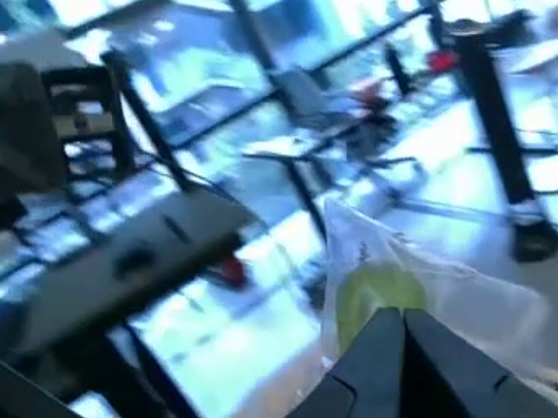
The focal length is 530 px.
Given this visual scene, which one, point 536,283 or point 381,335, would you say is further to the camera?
point 536,283

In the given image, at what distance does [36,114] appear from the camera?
255mm

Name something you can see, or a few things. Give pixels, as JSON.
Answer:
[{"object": "clear wrapper", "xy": [379, 295]}]

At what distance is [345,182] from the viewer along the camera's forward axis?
3.713 meters

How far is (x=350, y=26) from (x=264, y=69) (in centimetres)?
75.6

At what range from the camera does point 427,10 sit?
4149 millimetres

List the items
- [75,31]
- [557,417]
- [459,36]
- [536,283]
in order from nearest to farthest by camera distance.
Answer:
[557,417] < [459,36] < [536,283] < [75,31]

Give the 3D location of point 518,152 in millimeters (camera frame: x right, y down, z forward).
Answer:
(962, -232, 2027)

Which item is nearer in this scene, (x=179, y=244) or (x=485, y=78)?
(x=179, y=244)

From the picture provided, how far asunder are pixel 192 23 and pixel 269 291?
6.342 ft

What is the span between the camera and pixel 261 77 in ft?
13.004

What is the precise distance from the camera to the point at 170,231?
1140 mm

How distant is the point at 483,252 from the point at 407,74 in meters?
0.979

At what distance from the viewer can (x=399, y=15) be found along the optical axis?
4.129 m

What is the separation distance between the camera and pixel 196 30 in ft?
12.411

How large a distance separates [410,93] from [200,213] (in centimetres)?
182.9

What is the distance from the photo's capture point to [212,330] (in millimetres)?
3014

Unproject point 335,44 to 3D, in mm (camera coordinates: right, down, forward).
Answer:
(446, -1246, 4068)
